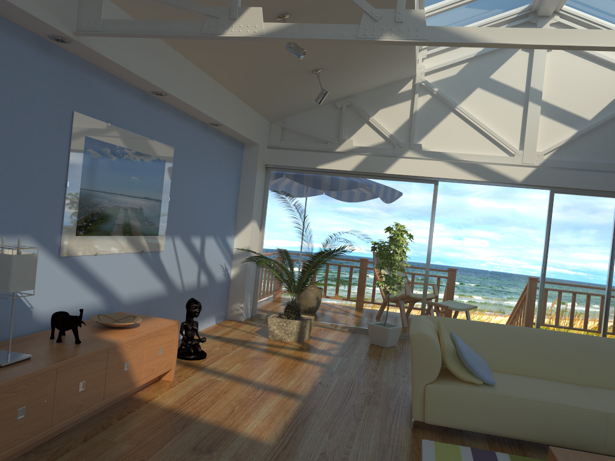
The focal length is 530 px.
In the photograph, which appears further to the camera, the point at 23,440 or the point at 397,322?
the point at 397,322

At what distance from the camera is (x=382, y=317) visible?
667 cm

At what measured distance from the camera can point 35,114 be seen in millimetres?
3090

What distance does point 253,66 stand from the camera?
4.96 meters

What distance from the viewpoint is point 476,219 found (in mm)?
12731

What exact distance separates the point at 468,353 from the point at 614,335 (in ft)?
11.6

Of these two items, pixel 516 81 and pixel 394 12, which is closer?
pixel 394 12

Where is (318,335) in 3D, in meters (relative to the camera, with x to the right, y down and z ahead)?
(0.12, 1.23, 6.23)

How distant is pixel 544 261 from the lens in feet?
20.4

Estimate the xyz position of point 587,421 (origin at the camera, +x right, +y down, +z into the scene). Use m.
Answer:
(1.70, 1.16, 3.24)

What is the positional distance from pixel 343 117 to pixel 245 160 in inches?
53.3

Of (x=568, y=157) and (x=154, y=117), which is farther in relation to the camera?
(x=568, y=157)

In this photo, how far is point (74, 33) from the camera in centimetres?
304

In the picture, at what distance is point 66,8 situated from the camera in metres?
2.96

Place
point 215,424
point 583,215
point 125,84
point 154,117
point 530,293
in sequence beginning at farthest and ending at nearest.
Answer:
point 530,293
point 583,215
point 154,117
point 125,84
point 215,424

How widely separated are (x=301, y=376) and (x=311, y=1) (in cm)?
300

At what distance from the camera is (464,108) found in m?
6.47

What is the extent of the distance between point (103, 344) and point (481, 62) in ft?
17.7

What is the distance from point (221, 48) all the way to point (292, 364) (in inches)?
111

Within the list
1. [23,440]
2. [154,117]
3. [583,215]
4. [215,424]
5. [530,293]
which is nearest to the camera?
[23,440]

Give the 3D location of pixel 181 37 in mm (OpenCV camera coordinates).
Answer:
(-695, -1061, 2928)

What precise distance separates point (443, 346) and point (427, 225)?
321cm

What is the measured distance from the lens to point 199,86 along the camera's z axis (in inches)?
187
